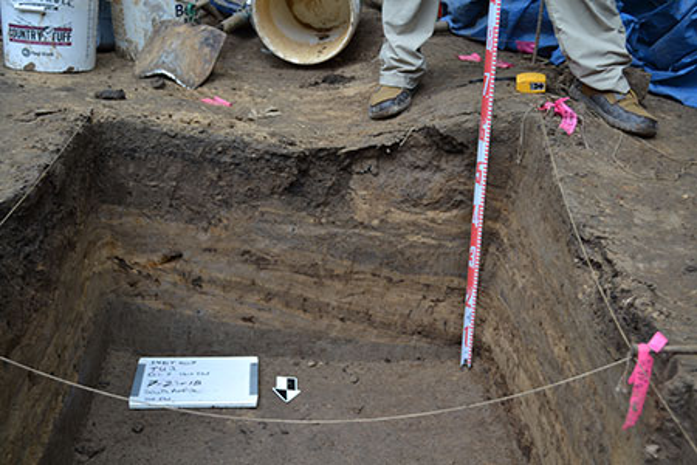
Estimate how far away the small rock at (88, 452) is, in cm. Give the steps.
Edges: (75, 449), (105, 450)
Actual span: about 11.8 cm
Apparent span = sqrt((105 - 75)^2 + (450 - 449)^2) = 30 px
Focal length: about 680 px
Depth = focal length * actual span / apparent span = 680 * 11.8 / 30 = 267.5 cm
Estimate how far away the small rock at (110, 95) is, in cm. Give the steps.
Edges: (94, 94), (125, 95)
Actual span: about 14.6 cm
Apparent span = sqrt((125 - 94)^2 + (95 - 94)^2) = 31 px
Depth = focal length * actual span / apparent span = 680 * 14.6 / 31 = 320.3 cm
